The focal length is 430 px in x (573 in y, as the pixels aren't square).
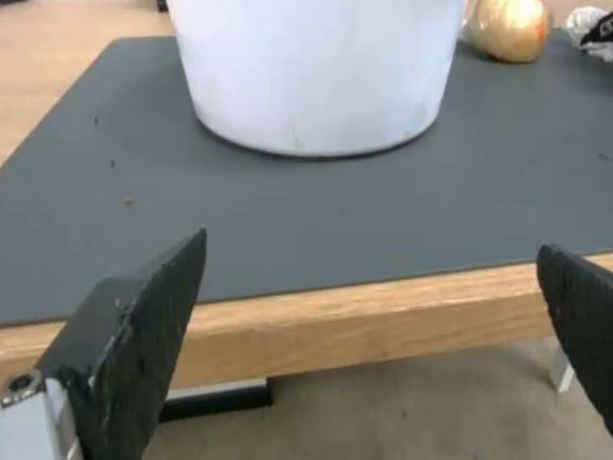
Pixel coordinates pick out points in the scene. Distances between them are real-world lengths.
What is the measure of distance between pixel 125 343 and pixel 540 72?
0.463m

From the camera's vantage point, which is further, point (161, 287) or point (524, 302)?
point (524, 302)

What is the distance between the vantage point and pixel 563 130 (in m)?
0.325

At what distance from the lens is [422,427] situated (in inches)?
43.07

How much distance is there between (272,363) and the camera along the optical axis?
0.198m

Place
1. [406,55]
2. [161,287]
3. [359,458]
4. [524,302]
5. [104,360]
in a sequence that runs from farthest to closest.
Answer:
[359,458] > [406,55] > [524,302] > [161,287] > [104,360]

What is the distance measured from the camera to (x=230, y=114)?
289 millimetres

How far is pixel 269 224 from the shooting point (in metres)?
0.238

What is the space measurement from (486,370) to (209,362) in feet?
3.957

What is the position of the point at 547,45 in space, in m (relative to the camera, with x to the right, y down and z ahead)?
(0.292, -0.167, 0.505)

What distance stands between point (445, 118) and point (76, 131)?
0.282 m

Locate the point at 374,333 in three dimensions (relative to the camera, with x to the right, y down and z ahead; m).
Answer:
(0.032, 0.036, 0.197)

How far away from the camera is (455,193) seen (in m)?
0.259

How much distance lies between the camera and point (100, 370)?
0.080 metres

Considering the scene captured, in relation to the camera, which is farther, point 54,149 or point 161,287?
point 54,149

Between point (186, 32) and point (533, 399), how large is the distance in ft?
3.934

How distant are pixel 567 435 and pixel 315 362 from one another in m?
1.147

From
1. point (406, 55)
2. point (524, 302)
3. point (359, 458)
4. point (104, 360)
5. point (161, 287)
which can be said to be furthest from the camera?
point (359, 458)

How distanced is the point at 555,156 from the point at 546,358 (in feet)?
3.685

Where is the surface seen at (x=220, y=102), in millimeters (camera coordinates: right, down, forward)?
(-55, -62, 289)

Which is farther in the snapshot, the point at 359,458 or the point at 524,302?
the point at 359,458

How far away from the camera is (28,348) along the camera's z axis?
17.9cm

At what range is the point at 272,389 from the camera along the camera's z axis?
1.194 m
